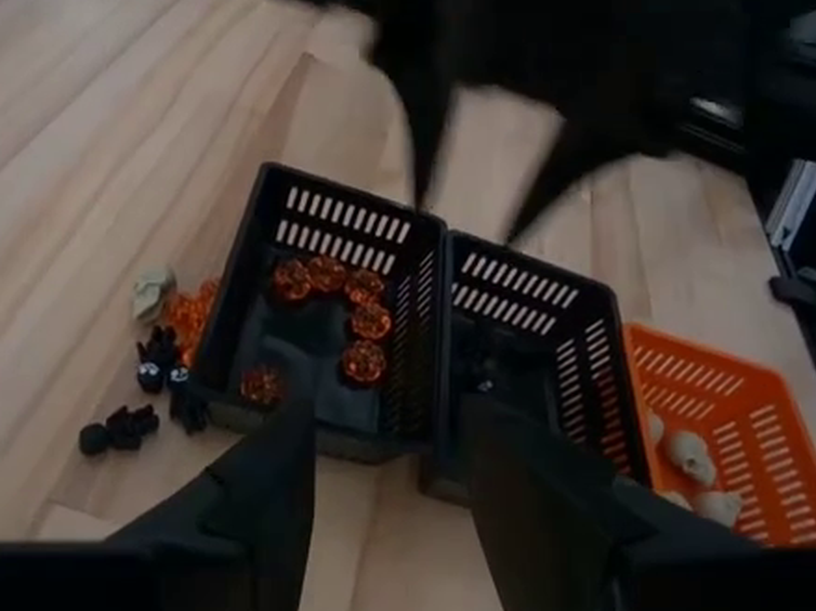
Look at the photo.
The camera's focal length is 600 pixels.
Depth reading at the orange basket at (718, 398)? A rough figure will do.
Answer: 38 cm
Must the end effector translate rightward to align with the orange basket?
Answer: Yes
